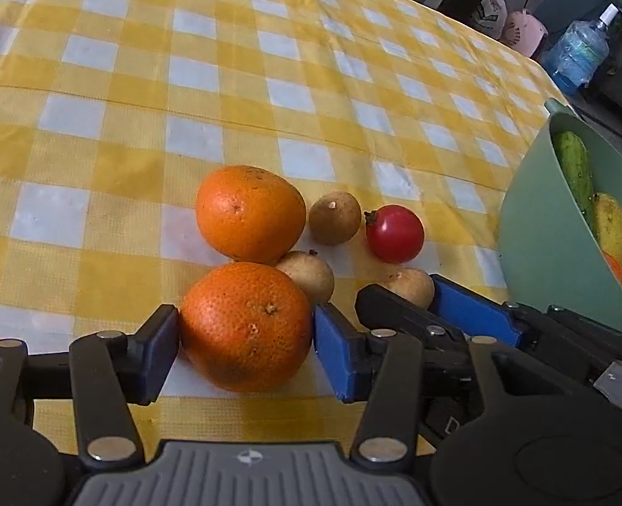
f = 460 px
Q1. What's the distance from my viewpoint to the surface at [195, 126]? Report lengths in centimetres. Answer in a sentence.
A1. The surface at [195, 126] appears at a camera distance of 22.9cm.

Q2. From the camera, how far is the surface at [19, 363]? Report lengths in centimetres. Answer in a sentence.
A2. The surface at [19, 363] is at a depth of 7.9cm.

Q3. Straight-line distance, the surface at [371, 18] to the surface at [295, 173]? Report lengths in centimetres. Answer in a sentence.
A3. From the surface at [371, 18] to the surface at [295, 173] it is 26.0cm.

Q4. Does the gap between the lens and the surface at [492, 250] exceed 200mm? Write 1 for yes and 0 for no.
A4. 1

